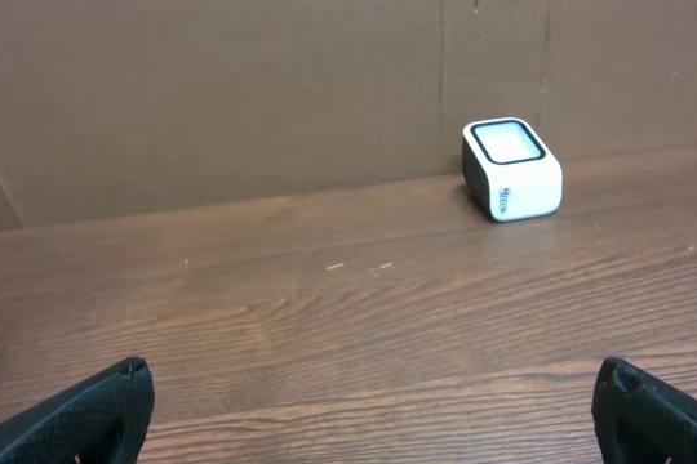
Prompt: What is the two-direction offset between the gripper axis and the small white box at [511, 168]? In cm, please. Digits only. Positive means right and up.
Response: [+16.6, -7.2]

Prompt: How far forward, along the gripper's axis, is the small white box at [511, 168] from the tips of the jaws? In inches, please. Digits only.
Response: 15.4

